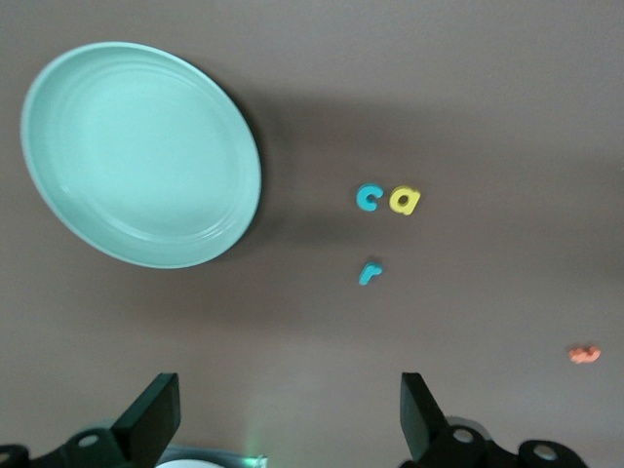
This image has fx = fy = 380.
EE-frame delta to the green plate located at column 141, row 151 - left: 14.4cm, up: 12.4cm, forward: 18.1cm
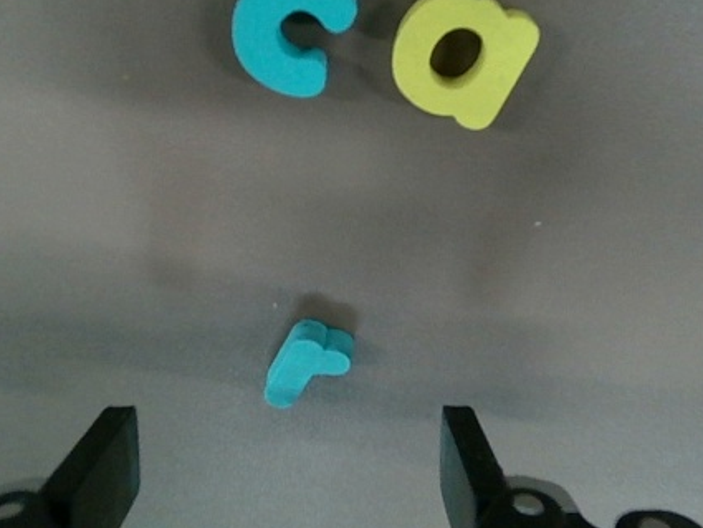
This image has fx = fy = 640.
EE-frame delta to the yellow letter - right: 3.9cm, up: 8.3cm, back: 3.1cm
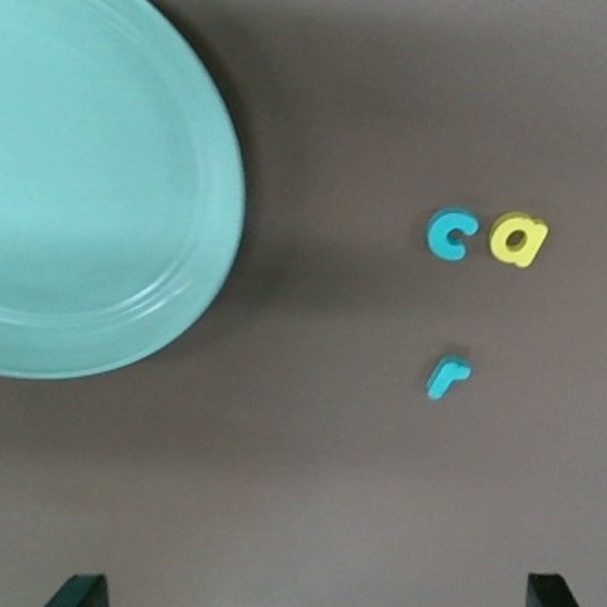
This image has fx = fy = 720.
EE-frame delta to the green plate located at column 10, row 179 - left: 14.7cm, up: 11.1cm, forward: 16.0cm
